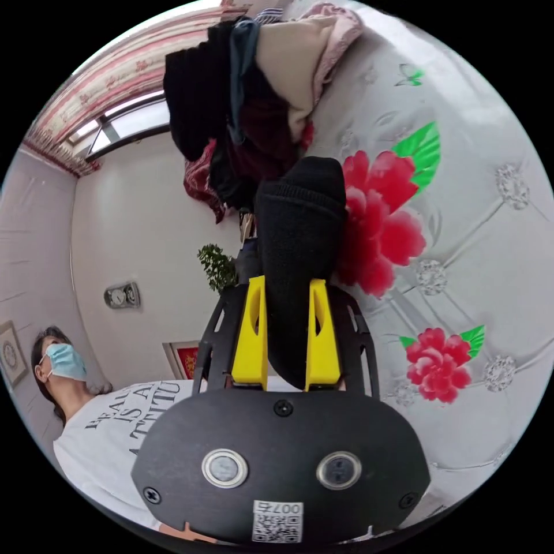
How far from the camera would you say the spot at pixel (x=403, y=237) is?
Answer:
15.0 cm.
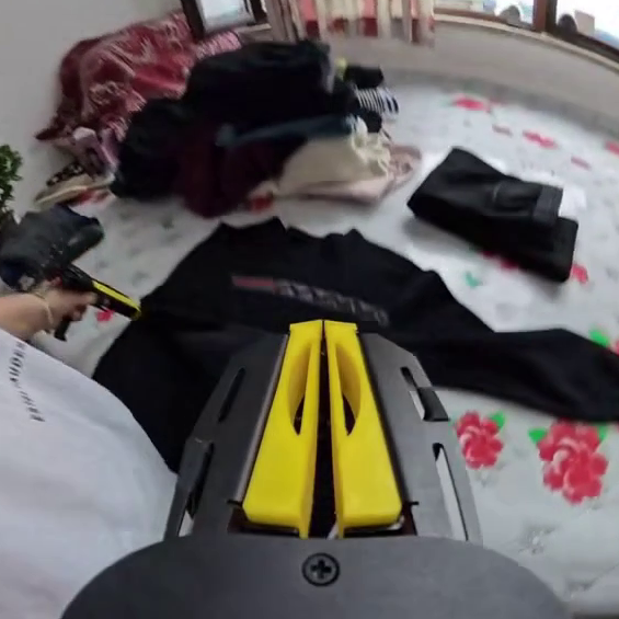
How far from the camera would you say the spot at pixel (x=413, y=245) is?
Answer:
70.1 cm.
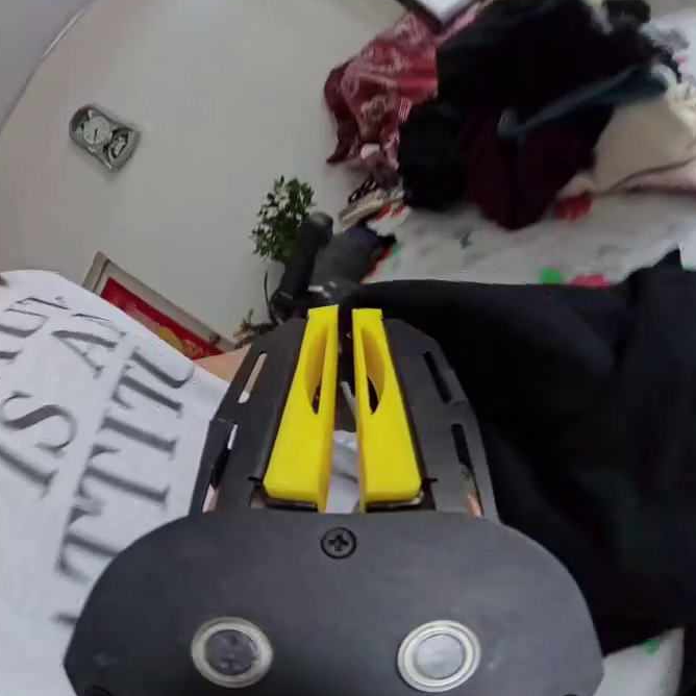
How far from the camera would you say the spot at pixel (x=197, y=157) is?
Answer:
149.2 cm.
